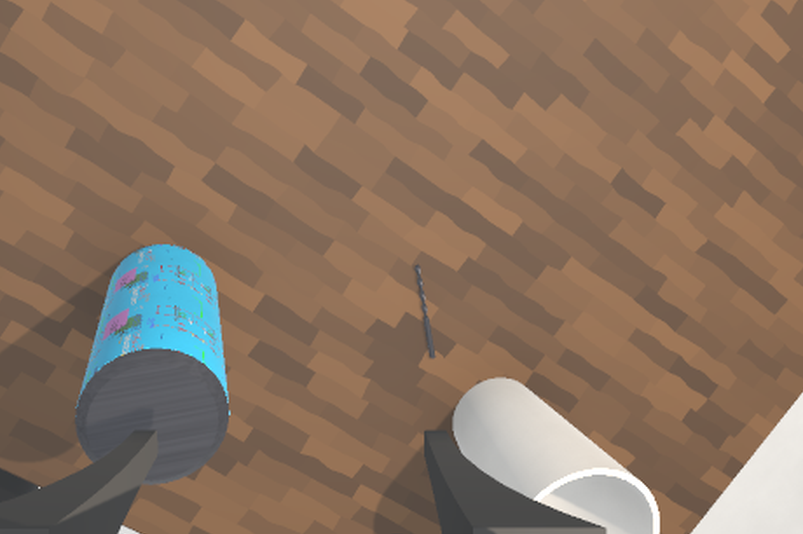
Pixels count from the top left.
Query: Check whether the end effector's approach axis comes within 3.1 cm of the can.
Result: No.
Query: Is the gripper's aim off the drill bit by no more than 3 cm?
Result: No.
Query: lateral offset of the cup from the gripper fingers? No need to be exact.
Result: 11 cm to the right.
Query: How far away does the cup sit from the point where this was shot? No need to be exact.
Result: 36 cm.
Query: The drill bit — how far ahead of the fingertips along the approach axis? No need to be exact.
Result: 27 cm.
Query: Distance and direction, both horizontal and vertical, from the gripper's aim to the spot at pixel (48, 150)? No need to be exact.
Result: 13 cm to the left and 6 cm up.
